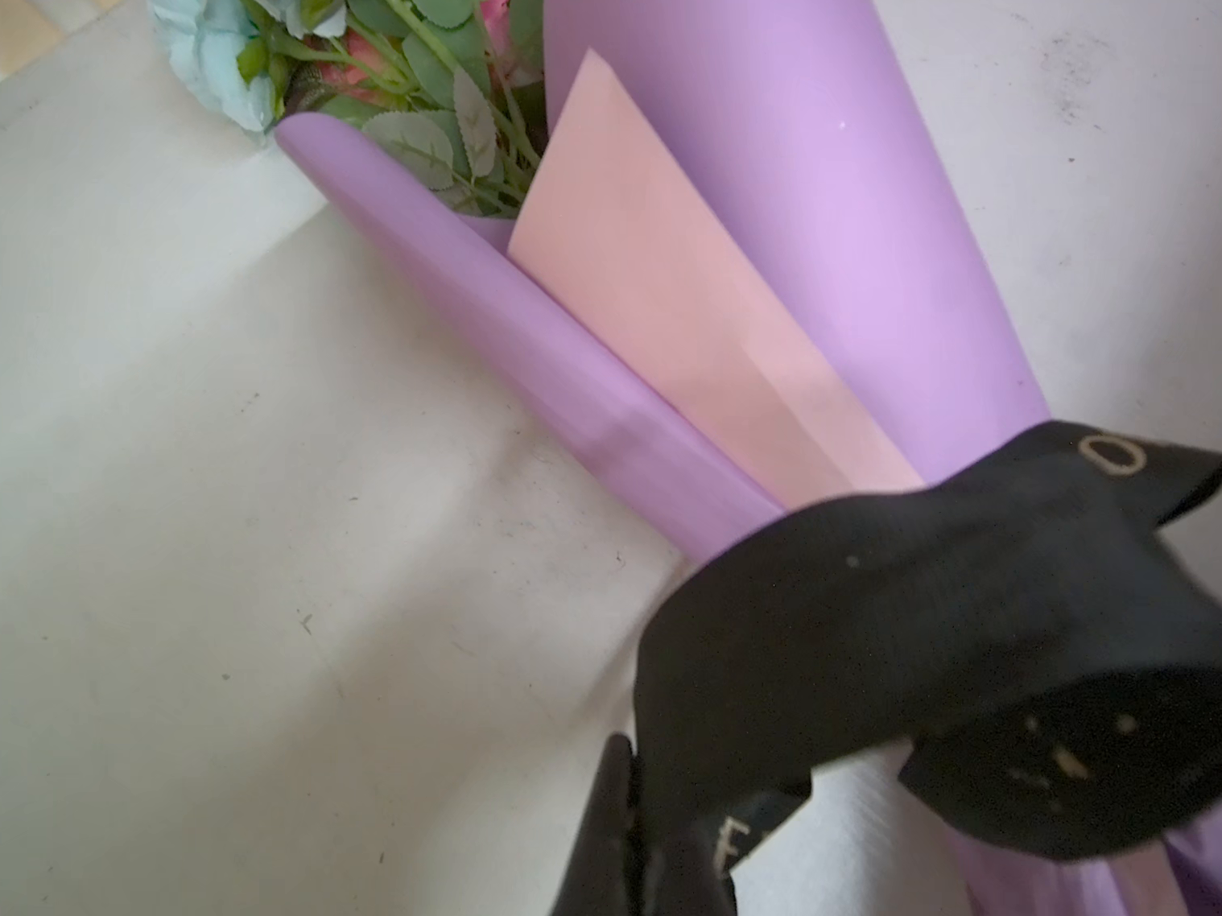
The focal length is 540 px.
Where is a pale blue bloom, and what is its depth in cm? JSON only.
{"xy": [203, 22], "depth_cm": 19.8}
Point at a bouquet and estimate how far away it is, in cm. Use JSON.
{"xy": [782, 361], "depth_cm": 10.6}
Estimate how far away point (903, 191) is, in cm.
10.6
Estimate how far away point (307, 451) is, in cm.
20.3
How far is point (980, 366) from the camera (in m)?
0.11
